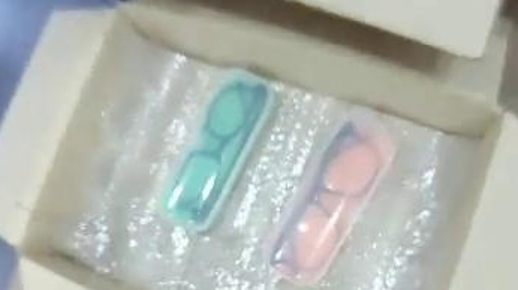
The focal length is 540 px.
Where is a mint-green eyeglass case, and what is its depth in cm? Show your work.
Pixel: (241, 105)
Opposite edges: (181, 224), (256, 76)
Size in the image = √((256 - 181)² + (224 - 76)²) = 166 px
Real size ≈ 16.7 cm
Distance from the camera = focal length · real size / size in the image = 540 · 16.7 / 166 = 54.3 cm
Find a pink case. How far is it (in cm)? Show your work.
Pixel: (340, 180)
Opposite edges: (284, 277), (376, 119)
Size in the image = √((376 - 284)² + (277 - 119)²) = 183 px
Real size ≈ 17.4 cm
Distance from the camera = focal length · real size / size in the image = 540 · 17.4 / 183 = 51.3 cm
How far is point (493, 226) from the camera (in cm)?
39.6
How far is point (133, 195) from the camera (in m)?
0.552
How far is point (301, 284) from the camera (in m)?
0.501
